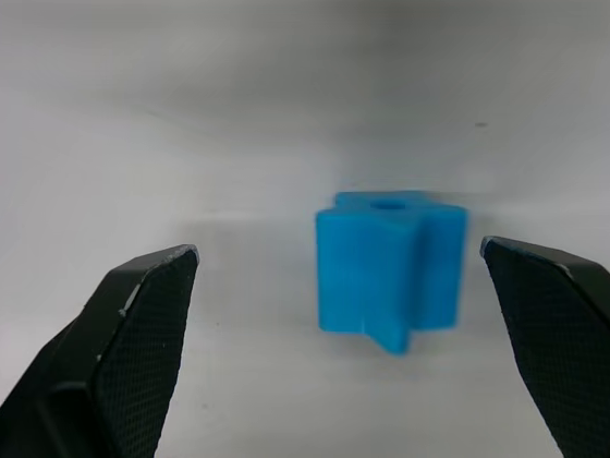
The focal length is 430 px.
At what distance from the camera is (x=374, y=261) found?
0.090m

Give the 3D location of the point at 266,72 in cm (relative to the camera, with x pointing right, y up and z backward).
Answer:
(-0.9, 3.7, -10.0)

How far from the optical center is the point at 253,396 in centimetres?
10.8

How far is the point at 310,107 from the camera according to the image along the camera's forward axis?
4.03 inches

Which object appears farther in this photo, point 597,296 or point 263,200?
point 263,200

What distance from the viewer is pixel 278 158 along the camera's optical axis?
10.6 centimetres

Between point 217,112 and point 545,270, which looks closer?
point 545,270

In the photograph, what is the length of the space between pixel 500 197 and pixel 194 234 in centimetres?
7.8

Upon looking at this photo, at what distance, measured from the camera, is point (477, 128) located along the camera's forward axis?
0.104 meters

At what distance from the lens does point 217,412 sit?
104mm

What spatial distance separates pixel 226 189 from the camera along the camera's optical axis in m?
0.107

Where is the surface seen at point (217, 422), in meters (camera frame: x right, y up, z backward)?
(-0.021, -0.047, -0.104)

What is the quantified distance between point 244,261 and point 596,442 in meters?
0.079

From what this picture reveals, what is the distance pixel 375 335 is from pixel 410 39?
0.222ft

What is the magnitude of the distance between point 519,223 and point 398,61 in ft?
0.166

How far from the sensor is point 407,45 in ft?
0.322

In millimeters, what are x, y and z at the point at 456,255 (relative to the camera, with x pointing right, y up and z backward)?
(32, -6, -91)

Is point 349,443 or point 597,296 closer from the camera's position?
point 597,296

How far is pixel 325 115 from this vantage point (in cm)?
10.3
